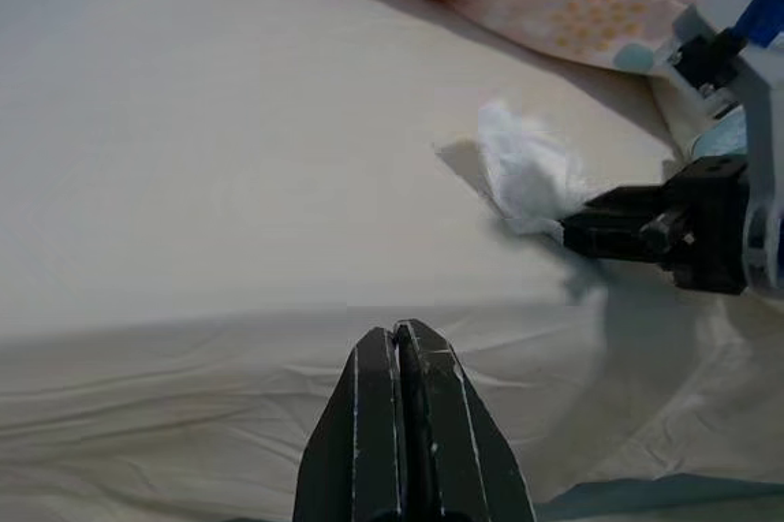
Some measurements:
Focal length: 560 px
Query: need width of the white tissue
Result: 7.5 centimeters or so.
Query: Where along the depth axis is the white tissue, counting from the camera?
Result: I'd estimate 34.1 centimeters.
